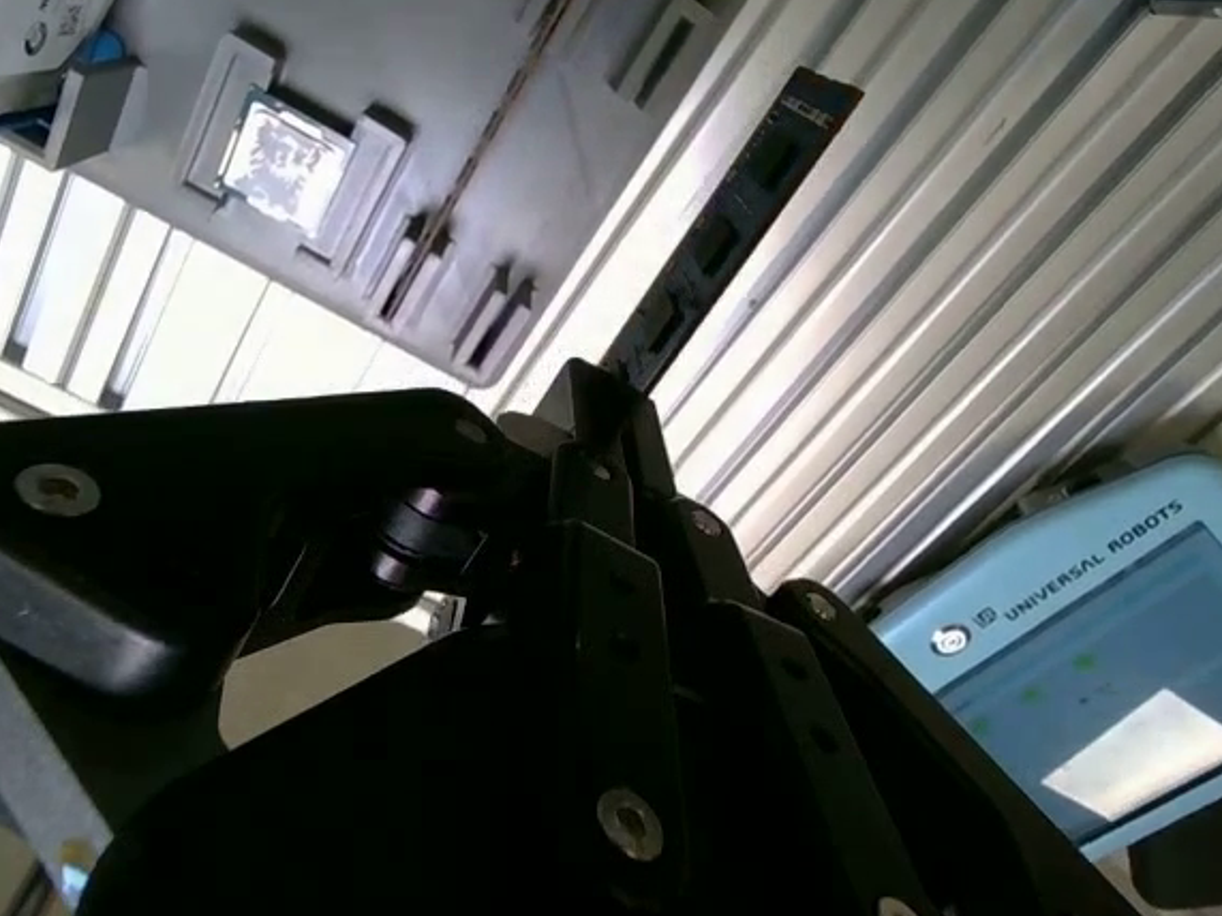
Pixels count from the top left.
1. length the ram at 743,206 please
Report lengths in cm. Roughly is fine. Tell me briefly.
Probably 6 cm.
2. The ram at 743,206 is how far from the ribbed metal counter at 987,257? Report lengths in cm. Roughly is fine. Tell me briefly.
~22 cm
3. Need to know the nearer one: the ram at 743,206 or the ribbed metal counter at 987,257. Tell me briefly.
Pretty sure it's the ram.
